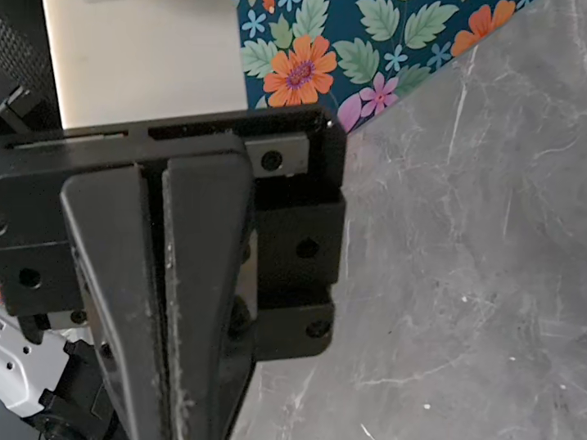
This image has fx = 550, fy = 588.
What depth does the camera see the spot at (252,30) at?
0.742 m
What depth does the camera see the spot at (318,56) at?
0.796 m
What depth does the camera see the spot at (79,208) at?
0.124 m
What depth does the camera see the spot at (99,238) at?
0.119 m
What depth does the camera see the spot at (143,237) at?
0.121 m
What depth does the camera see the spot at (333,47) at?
0.798 m
